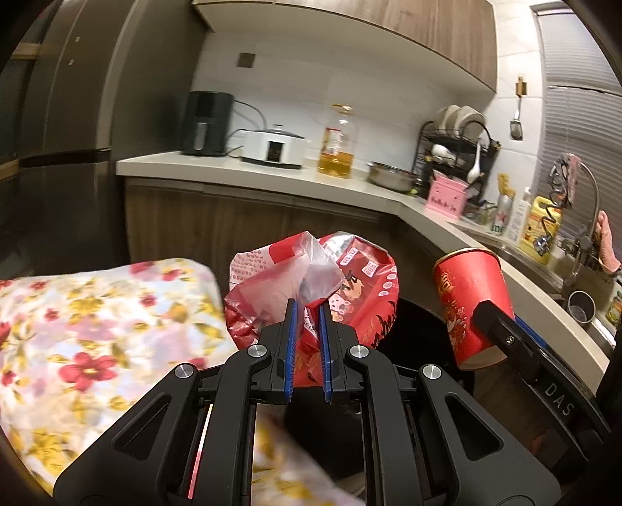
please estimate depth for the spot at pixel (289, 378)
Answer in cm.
The depth is 7.0 centimeters.
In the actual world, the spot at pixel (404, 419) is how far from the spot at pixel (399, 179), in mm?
roughly 1113 millimeters
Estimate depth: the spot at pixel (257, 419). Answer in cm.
Roughly 19.3 centimeters.
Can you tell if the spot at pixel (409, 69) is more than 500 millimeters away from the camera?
yes
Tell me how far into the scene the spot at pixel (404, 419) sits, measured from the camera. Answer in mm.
Maybe 46 millimeters.
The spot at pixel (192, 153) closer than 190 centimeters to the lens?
yes
